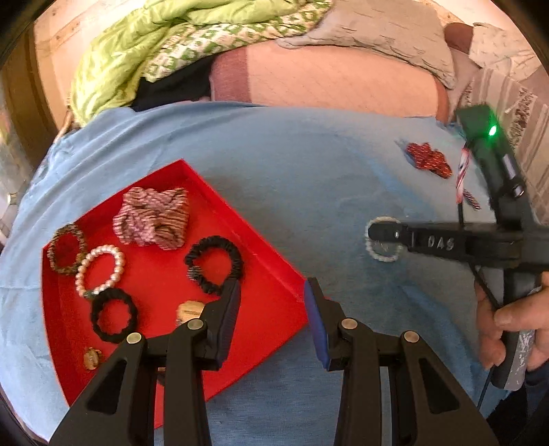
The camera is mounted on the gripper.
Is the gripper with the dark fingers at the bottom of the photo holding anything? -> No, its dark fingers are open and nothing is held between them.
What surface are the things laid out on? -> They are on a blue cloth that looks like a bed cover.
Would you say the red tray at (274, 298) is behind point (378, 220), depth-wise, from the camera's view? Reply YES or NO. -> NO
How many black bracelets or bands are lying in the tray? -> There are two black bracelets or bands in the tray.
Judging from the image, how far is the red tray at (274, 298) from point (198, 248)? Reply in plain English. -> The distance is about 0.084 m.
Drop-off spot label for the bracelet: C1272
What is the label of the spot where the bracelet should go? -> The bracelet should go to the spot labelled C1272.
